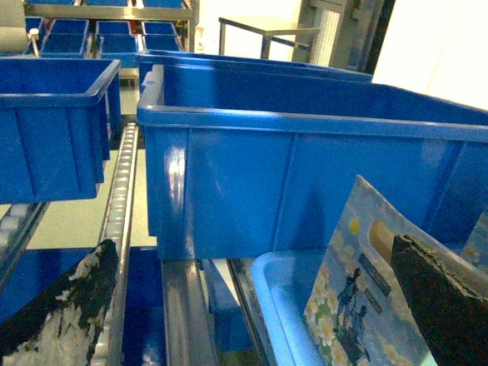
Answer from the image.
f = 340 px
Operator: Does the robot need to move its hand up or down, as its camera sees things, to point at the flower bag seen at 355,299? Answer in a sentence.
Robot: From the wrist cam's viewpoint, getting the tool on the flower bag seen at 355,299 means going down.
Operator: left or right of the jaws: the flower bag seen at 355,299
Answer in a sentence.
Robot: With the gripper as reference, the flower bag seen at 355,299 sits to the right.
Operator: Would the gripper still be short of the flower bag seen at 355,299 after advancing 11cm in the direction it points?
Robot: No
